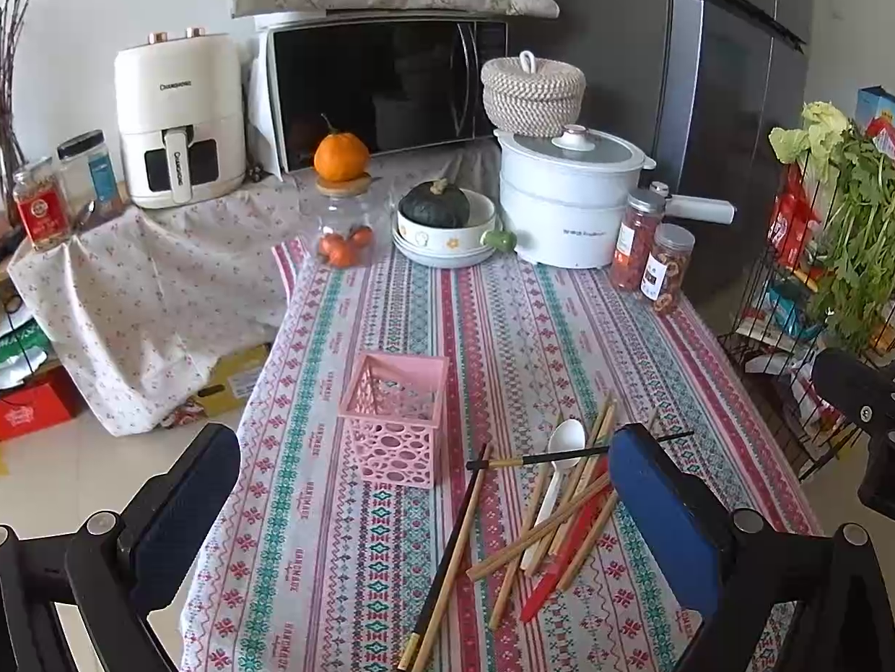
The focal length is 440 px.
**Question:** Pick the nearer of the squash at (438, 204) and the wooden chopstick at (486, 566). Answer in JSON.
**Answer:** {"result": "wooden chopstick"}

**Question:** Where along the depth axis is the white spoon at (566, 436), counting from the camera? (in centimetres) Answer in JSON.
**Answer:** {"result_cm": 40.7}

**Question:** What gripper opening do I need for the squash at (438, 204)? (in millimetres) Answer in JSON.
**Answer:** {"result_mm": 104}

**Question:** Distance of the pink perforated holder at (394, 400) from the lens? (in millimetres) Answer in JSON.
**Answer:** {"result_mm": 409}

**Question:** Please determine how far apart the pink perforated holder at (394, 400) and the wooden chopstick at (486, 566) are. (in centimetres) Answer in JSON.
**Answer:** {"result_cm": 17.5}

